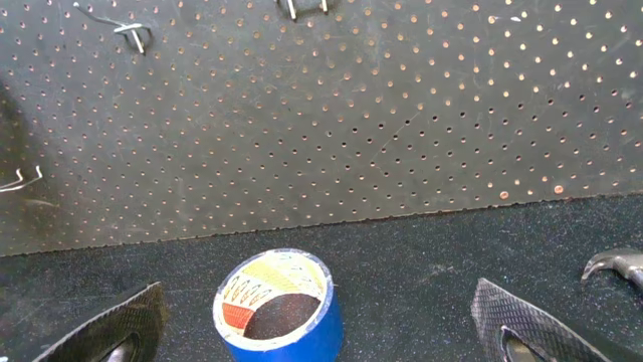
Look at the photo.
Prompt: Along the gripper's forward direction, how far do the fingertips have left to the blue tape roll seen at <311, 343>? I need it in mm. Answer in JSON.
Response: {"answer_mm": 64}

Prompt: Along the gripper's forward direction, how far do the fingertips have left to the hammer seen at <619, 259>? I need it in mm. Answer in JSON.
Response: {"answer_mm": 120}

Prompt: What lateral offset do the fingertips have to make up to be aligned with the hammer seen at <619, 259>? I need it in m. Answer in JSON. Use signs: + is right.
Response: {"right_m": 0.222}

